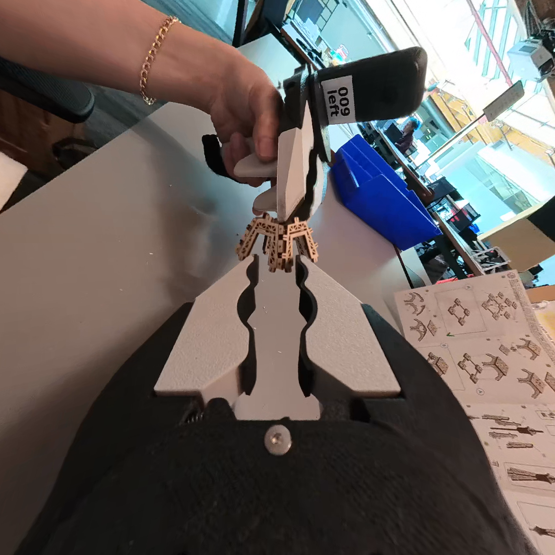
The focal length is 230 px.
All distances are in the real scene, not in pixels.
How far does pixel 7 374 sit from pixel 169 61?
0.259m

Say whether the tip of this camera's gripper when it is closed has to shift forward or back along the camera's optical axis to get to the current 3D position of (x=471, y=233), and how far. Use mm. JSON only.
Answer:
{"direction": "forward", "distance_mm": 3765}

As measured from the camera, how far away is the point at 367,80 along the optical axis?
19.3cm

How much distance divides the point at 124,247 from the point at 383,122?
5232mm

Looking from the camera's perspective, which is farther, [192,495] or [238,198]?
[238,198]

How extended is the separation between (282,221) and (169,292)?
3.92 inches

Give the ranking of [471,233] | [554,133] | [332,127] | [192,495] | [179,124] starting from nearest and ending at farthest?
[192,495] → [179,124] → [332,127] → [471,233] → [554,133]

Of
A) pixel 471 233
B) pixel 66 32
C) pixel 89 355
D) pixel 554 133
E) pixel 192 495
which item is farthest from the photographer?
pixel 554 133

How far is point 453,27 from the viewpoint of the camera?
4.373m

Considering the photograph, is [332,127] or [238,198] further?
[332,127]

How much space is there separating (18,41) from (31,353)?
254 millimetres

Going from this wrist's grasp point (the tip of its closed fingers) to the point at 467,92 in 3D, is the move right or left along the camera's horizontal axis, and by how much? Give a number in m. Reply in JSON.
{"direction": "right", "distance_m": 4.035}

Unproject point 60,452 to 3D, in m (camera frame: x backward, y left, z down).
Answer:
(-0.103, 0.096, 0.078)

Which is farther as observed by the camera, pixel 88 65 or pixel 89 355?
pixel 88 65

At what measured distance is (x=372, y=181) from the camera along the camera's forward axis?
0.496 m

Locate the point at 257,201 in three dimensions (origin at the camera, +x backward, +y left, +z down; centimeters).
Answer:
(-20.9, 1.8, -6.8)

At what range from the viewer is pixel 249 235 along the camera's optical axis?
144mm

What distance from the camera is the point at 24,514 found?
90 millimetres

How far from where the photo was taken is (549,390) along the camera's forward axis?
27.4 cm

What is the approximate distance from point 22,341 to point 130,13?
262 mm

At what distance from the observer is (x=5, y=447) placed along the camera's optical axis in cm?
9.5

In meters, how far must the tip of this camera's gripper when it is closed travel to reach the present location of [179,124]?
0.261

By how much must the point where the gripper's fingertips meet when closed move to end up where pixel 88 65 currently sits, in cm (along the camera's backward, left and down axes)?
(-5.1, 16.5, -17.1)

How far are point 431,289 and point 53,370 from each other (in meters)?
0.446

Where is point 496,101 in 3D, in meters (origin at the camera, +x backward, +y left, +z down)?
(-2.492, -2.341, -1.880)

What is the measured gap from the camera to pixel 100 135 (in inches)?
43.12

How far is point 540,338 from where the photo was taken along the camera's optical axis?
0.307 meters
